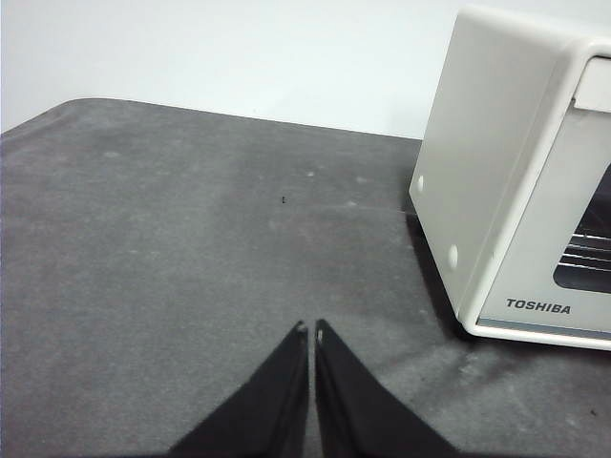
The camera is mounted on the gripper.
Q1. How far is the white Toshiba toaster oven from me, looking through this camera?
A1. 24 centimetres

